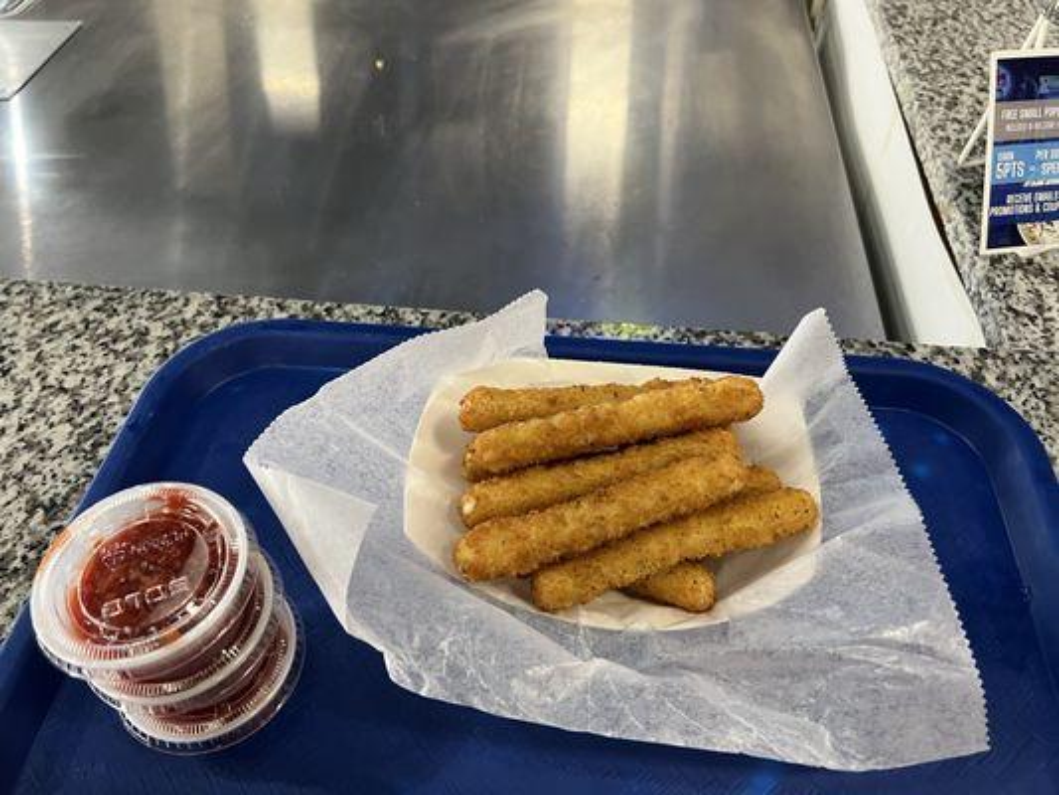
Estimate depth: the point at [223, 519].
Answer:
428 millimetres.
Estimate depth: the red marinara sauce near [148, 573].
Answer:
417 millimetres.
Estimate depth: the stacked sauce cup near [169, 617].
Answer:
409 millimetres.
Estimate depth: the point at [348, 418].
Answer:
498 millimetres.
